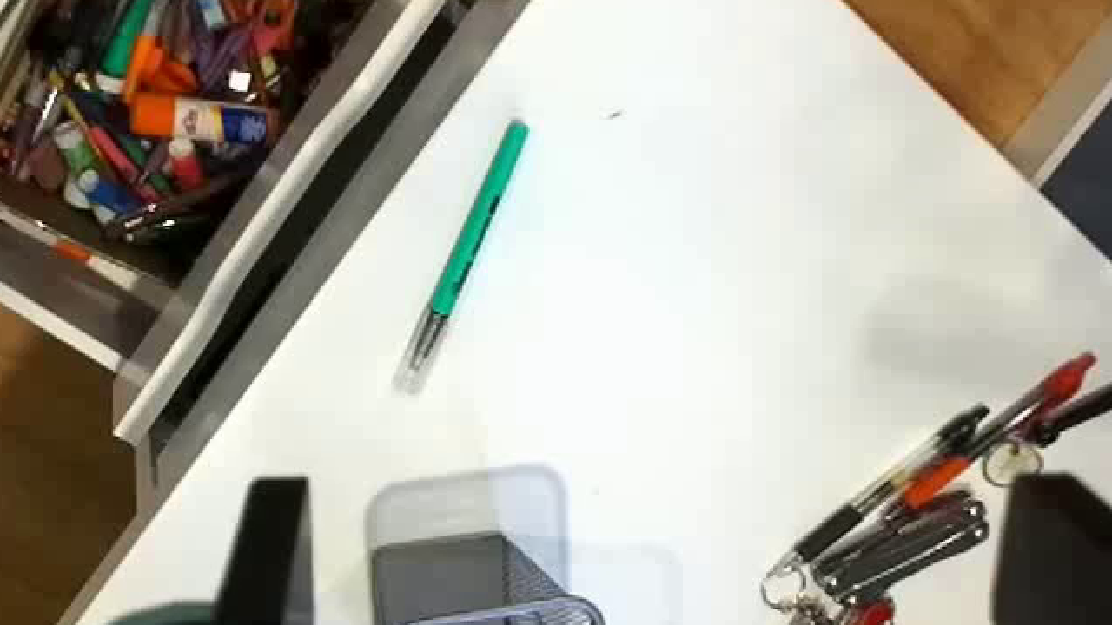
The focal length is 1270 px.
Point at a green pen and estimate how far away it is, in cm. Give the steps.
Pixel: (516, 129)
Opposite edges: (403, 389), (523, 123)
Size in the image = √((523 - 403)² + (389 - 123)²) = 292 px
Real size ≈ 13.5 cm
Distance from the camera = focal length × real size / size in the image = 1270 × 13.5 / 292 = 58.7 cm
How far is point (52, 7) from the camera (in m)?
0.823
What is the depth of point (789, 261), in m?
0.629
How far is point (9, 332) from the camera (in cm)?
128.6
